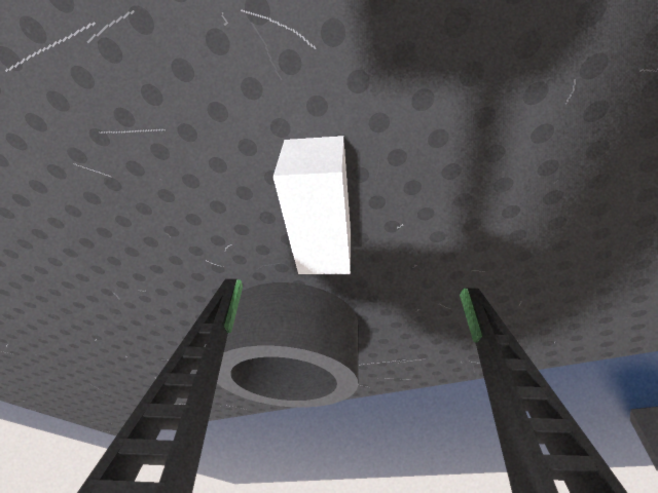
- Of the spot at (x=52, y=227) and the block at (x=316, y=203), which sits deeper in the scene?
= spot at (x=52, y=227)
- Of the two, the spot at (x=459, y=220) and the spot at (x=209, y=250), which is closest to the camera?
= spot at (x=459, y=220)
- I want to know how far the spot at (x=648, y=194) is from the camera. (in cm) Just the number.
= 16.3
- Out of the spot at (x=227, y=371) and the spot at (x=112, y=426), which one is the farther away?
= spot at (x=112, y=426)
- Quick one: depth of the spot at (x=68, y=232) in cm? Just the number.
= 20.8
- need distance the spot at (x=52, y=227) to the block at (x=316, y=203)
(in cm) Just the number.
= 17.8
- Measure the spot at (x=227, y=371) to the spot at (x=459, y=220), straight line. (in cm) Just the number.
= 18.1
